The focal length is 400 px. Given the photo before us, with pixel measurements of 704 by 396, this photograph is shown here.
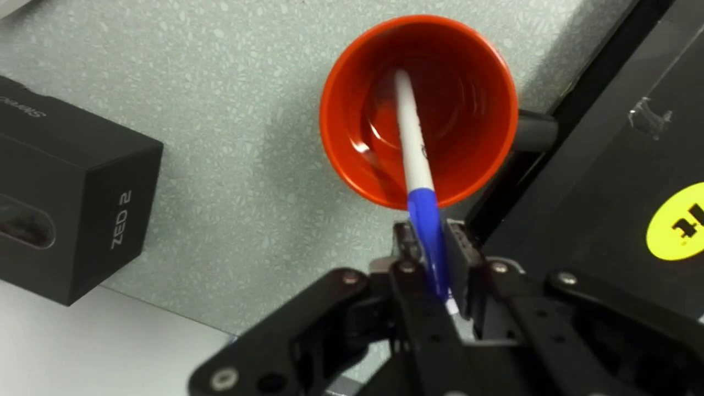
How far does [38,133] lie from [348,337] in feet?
0.769

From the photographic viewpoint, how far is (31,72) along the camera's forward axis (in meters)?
0.291

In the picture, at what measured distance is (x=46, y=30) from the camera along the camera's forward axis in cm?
27.9

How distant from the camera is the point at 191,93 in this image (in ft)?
0.919

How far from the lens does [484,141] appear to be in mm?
198

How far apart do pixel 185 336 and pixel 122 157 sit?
181 millimetres

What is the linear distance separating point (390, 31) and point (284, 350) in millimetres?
138

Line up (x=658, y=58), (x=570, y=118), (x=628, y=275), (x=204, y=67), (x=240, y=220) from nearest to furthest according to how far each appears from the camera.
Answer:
(x=658, y=58) < (x=570, y=118) < (x=628, y=275) < (x=204, y=67) < (x=240, y=220)

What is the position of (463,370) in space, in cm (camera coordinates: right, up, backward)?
(2.1, -3.2, -7.6)

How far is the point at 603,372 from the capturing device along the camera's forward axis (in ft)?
0.248

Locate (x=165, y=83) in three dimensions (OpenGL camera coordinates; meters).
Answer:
(-0.131, 0.080, -0.280)

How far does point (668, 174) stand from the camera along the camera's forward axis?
0.669 ft

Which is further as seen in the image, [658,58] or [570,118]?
[570,118]

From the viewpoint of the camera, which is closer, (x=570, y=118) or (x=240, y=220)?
(x=570, y=118)

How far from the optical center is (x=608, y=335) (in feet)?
0.351

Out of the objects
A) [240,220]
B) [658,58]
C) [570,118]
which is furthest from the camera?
[240,220]

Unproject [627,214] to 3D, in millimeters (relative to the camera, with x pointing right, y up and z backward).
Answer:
(145, -8, -214)

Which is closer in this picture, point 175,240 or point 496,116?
point 496,116

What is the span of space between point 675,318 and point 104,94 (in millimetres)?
336

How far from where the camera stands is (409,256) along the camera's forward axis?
0.137 metres

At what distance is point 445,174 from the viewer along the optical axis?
214 millimetres

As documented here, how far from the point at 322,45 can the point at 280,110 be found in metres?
0.051

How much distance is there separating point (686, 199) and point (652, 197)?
0.059 feet
